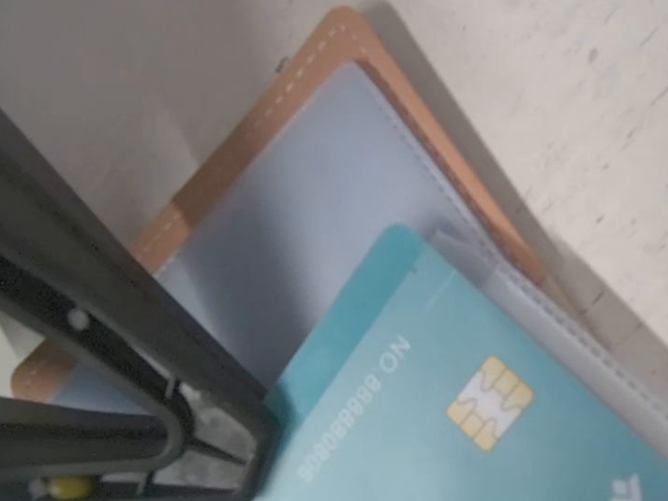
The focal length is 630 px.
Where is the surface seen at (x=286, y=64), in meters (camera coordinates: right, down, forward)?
(-0.008, -0.031, 0.124)

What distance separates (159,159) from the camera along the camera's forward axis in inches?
5.30

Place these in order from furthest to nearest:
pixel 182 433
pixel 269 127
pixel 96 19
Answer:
1. pixel 96 19
2. pixel 269 127
3. pixel 182 433

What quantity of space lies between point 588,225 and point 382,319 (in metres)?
0.033

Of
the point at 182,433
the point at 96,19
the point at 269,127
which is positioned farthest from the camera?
the point at 96,19

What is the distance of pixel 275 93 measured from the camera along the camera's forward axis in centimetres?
12.3

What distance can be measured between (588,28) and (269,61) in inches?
2.24

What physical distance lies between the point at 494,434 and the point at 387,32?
0.067 meters

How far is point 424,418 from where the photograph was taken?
88 mm

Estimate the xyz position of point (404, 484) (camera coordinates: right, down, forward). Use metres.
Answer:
(0.011, 0.032, 0.087)

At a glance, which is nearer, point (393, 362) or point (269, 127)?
point (393, 362)

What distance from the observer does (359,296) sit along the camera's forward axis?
0.312ft

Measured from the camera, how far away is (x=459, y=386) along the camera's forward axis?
8.6cm

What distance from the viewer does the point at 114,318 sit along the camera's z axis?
8.8cm

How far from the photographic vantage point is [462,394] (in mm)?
86

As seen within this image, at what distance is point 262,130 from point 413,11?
0.107 ft

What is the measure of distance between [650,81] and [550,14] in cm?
1.9

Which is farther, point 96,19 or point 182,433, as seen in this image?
point 96,19

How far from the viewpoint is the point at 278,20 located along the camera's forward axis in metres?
0.127

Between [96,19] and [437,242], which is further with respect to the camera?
[96,19]

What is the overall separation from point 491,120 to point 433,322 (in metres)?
0.033

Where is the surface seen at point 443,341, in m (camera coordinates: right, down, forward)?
(0.016, 0.013, 0.089)

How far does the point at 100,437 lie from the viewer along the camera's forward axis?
0.093 meters
